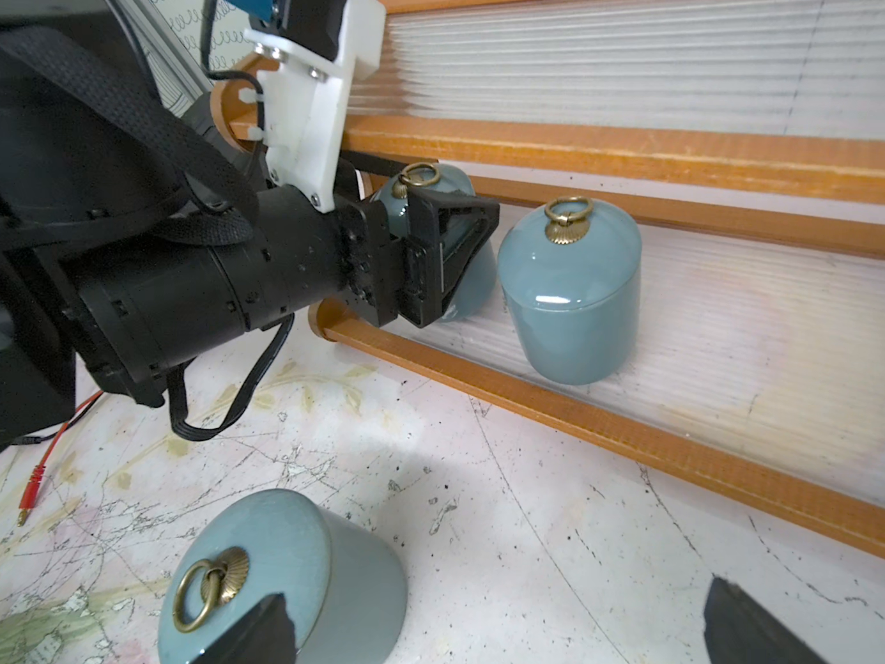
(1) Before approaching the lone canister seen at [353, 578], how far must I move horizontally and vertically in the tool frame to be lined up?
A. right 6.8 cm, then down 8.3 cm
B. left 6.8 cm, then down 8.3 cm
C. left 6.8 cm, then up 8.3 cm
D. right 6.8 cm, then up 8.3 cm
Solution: B
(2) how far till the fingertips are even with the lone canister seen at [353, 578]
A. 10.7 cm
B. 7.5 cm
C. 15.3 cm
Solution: B
